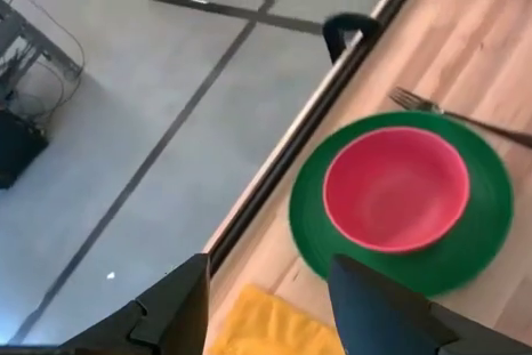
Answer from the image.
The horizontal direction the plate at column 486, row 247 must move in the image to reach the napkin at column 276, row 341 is left.
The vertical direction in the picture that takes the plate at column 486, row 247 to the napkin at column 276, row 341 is down.
